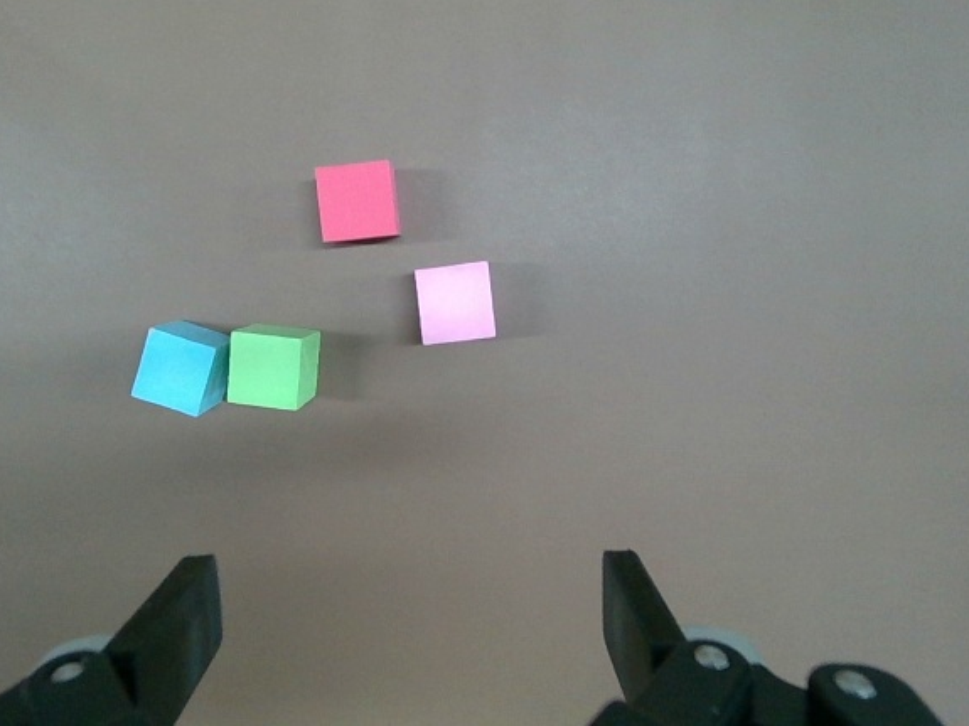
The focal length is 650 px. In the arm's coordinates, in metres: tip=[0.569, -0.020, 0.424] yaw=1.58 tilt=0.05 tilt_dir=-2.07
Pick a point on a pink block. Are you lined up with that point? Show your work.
Pink block: at (356, 194)
Spot straight below the gripper: (459, 346)
Gap right in the picture: about -0.080 m
Gap up in the picture: about 0.131 m
Picture right, in the arm's axes = (cos(yaw), sin(yaw)) = (cos(1.58), sin(1.58)) = (-0.009, 1.000)
Picture up, in the arm's axes = (-sin(yaw), cos(yaw)) = (-1.000, -0.009)
Move = gap right * picture right + gap up * picture up = -0.080 * (-0.009, 1.000) + 0.131 * (-1.000, -0.009) = (-0.130, -0.081) m
Target = tip + move = (0.569, -0.020) + (-0.130, -0.081) = (0.439, -0.101) m
Distance to move = sqrt((-0.130)^2 + (-0.081)^2) = 0.153 m
Lined up (within 0.02 m)? 0.153 >= 0.02, so no
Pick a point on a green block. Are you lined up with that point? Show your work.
Green block: at (273, 359)
Spot straight below the gripper: (459, 346)
Gap right in the picture: about -0.149 m
Gap up in the picture: about -0.002 m
Picture right, in the arm's axes = (cos(yaw), sin(yaw)) = (cos(1.58), sin(1.58)) = (-0.009, 1.000)
Picture up, in the arm's axes = (-sin(yaw), cos(yaw)) = (-1.000, -0.009)
Move = gap right * picture right + gap up * picture up = -0.149 * (-0.009, 1.000) + (-0.002) * (-1.000, -0.009) = (0.003, -0.149) m
Target = tip + move = (0.569, -0.020) + (0.003, -0.149) = (0.572, -0.169) m
Distance to move = sqrt(0.003^2 + (-0.149)^2) = 0.149 m
Lined up (within 0.02 m)? 0.149 >= 0.02, so no
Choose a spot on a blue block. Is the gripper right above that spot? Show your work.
Blue block: at (184, 359)
Spot straight below the gripper: (459, 346)
Gap right in the picture: about -0.224 m
Gap up in the picture: about -0.001 m
Picture right, in the arm's axes = (cos(yaw), sin(yaw)) = (cos(1.58), sin(1.58)) = (-0.009, 1.000)
Picture up, in the arm's axes = (-sin(yaw), cos(yaw)) = (-1.000, -0.009)
Move = gap right * picture right + gap up * picture up = -0.224 * (-0.009, 1.000) + (-0.001) * (-1.000, -0.009) = (0.003, -0.224) m
Target = tip + move = (0.569, -0.020) + (0.003, -0.224) = (0.572, -0.244) m
Distance to move = sqrt(0.003^2 + (-0.224)^2) = 0.224 m
Lined up (within 0.02 m)? 0.224 >= 0.02, so no
